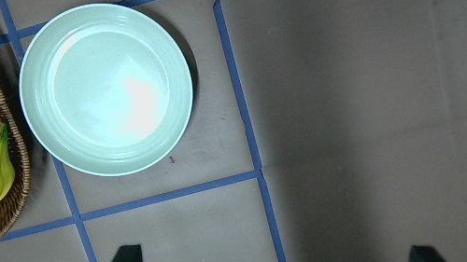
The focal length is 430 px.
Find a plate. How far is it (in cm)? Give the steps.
Location: (106, 82)
Edges: (20, 89), (191, 89)
Span in the image = 191 − 20 = 171 px
Actual span ≈ 19.4 cm
Depth = focal length × actual span ÷ span in the image = 430 × 19.4 ÷ 171 = 48.8 cm
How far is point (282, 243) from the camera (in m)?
0.549
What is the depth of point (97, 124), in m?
0.517
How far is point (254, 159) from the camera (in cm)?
52.9
